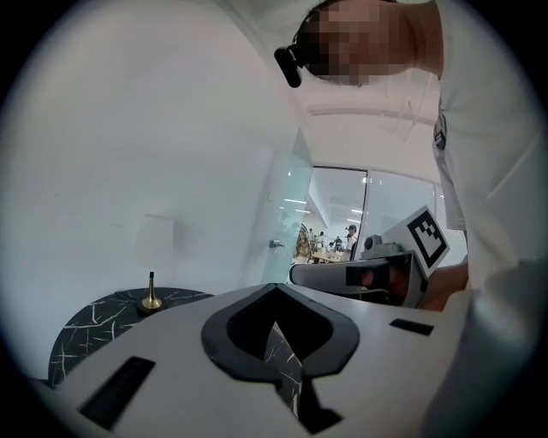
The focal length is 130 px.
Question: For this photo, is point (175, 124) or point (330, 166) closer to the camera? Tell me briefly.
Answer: Pretty sure it's point (175, 124).

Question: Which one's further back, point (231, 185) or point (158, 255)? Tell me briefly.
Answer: Point (231, 185) is farther.

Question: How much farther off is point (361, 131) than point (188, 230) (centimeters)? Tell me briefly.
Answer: Close to 103.8cm.

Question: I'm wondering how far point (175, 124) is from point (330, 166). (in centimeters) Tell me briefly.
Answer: 198.3cm

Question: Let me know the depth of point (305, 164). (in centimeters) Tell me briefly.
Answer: Depth: 167.2cm.

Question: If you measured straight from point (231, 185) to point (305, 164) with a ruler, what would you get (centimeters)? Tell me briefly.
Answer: I'd say 123.3cm.

